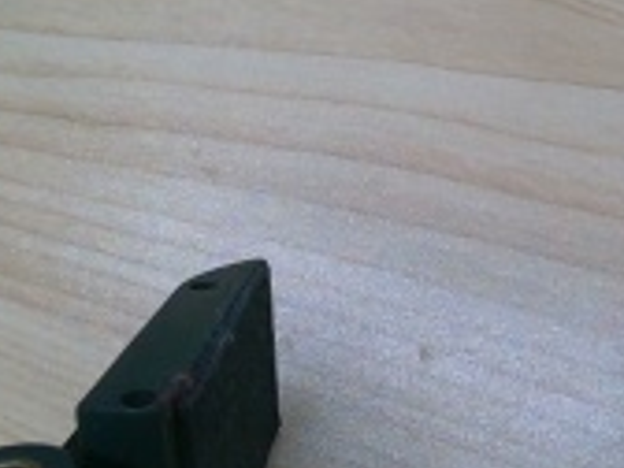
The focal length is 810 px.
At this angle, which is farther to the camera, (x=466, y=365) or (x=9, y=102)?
(x=9, y=102)

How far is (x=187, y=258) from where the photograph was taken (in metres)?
0.133

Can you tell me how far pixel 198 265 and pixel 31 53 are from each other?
58 mm

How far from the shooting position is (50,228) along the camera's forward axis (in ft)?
0.457

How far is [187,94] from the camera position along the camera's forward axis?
151 mm

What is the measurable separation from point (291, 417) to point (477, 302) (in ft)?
0.108

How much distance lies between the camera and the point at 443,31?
0.152 meters

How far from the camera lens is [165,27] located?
6.31 inches

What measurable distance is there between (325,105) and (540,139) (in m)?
0.038

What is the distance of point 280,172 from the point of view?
0.140 meters

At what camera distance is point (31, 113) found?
15.3cm

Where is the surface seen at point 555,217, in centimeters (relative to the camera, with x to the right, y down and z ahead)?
(4.0, -0.3, 12.8)

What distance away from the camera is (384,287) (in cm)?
12.6

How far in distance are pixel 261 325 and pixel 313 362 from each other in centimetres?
3.0

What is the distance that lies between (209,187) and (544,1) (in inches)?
2.86

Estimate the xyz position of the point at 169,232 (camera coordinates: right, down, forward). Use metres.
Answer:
(-0.022, 0.000, 0.136)

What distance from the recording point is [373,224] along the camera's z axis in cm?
13.2

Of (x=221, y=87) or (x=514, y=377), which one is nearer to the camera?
(x=514, y=377)

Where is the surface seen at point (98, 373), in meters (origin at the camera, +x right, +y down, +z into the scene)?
(-0.031, 0.021, 0.125)
